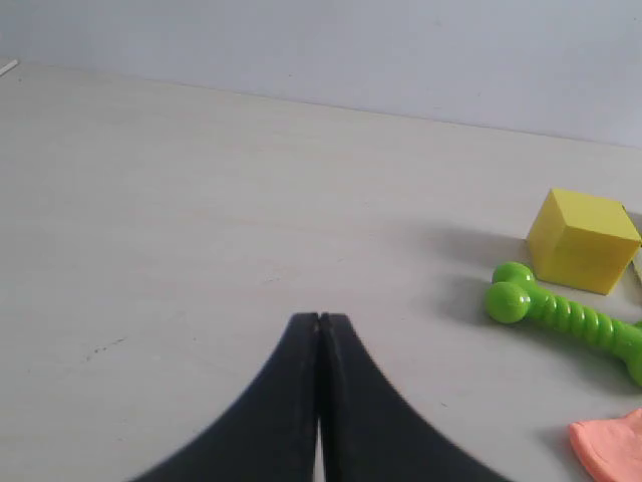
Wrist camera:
is the spot at [353, 69] behind the spot at [341, 395] depth-wise -> yes
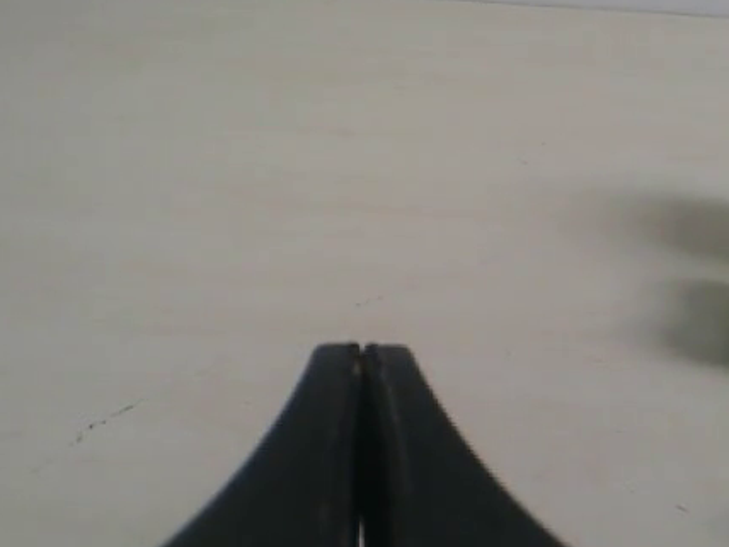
is the spot at [183, 43] behind the spot at [448, 176] depth-wise -> yes
